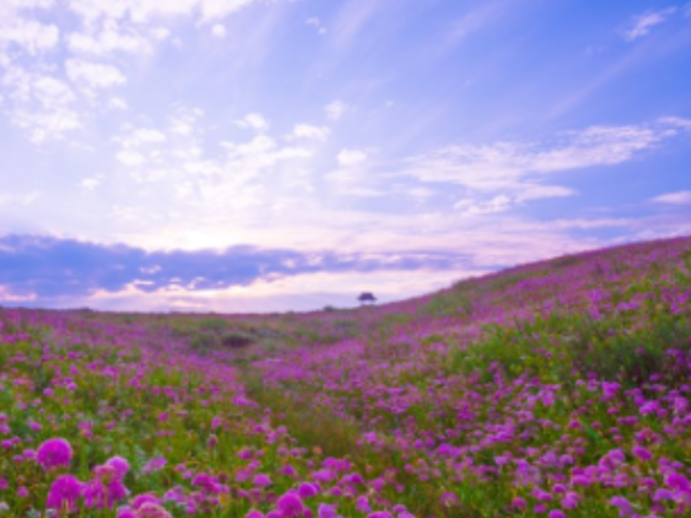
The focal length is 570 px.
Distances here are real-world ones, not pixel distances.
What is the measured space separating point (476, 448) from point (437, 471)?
3.81ft

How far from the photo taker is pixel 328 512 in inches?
171

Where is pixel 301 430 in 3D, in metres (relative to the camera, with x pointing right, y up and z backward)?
(-0.89, -2.89, -10.05)

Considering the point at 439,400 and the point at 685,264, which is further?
the point at 685,264

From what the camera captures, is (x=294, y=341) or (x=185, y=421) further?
(x=294, y=341)

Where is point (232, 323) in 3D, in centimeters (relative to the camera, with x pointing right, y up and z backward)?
(-699, -389, -3372)

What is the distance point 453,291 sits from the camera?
33059mm

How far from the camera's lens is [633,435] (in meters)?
8.22

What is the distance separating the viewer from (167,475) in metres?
5.81

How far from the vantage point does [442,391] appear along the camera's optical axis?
41.0ft

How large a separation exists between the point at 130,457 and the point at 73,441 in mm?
733

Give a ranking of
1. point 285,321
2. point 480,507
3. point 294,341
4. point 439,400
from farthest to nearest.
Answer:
point 285,321
point 294,341
point 439,400
point 480,507

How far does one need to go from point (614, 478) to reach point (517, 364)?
6438 mm

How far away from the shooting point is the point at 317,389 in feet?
52.0

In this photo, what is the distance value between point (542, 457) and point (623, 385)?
2.84 m

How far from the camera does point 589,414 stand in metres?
9.52

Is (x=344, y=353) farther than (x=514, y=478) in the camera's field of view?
Yes

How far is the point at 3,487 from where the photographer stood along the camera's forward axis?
4.05 m

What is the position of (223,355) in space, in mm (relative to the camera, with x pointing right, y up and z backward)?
(-5139, -3948, -23033)

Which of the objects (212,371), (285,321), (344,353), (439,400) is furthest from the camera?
(285,321)

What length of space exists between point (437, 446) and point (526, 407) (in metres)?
1.61

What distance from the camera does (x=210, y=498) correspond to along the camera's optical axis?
462 centimetres

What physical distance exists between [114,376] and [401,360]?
926 cm
